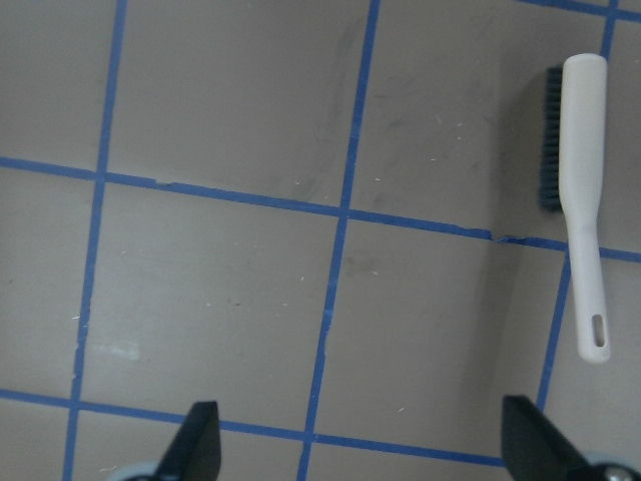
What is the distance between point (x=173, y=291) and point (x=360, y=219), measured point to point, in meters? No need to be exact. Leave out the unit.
0.20
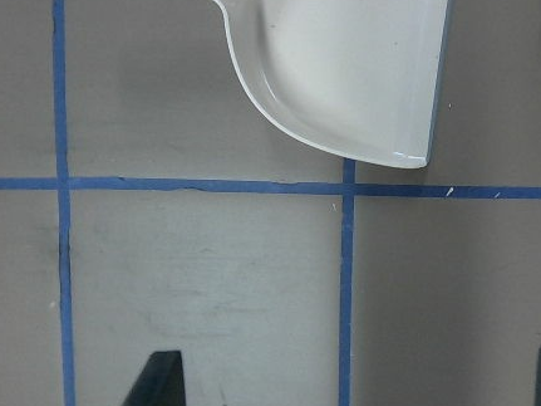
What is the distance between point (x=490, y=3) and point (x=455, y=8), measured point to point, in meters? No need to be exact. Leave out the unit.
0.03
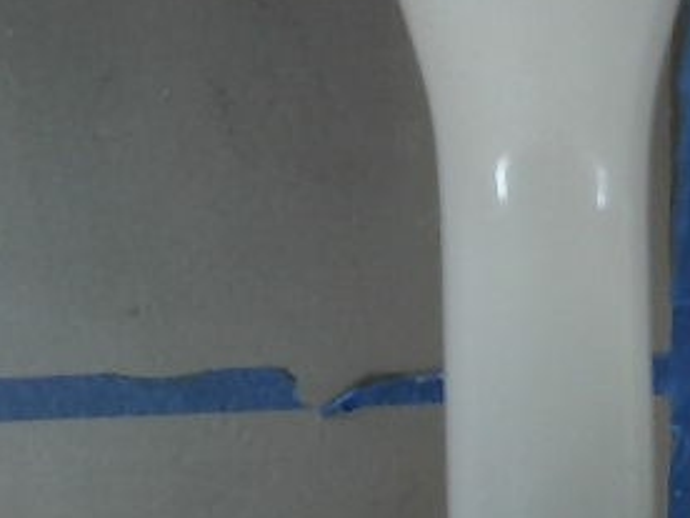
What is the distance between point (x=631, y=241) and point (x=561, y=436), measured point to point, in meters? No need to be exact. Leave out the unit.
0.02
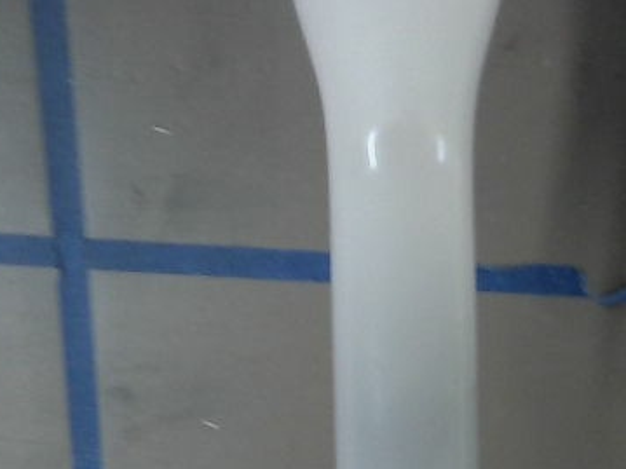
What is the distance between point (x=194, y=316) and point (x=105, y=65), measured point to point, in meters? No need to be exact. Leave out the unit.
0.08
